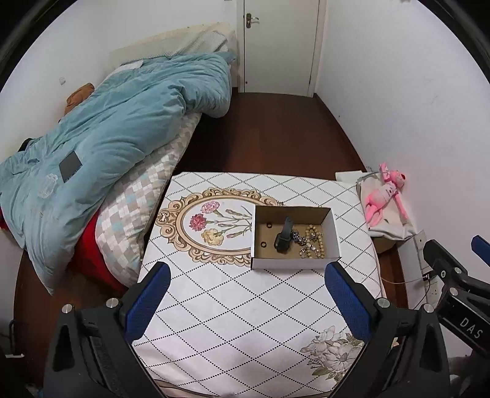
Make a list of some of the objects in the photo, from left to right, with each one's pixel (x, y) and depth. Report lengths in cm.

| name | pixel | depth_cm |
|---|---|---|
| bed | [109, 250] | 37.3 |
| white pillow | [137, 64] | 129.3 |
| open cardboard box | [267, 221] | 43.8 |
| pink plush toy | [394, 181] | 71.7 |

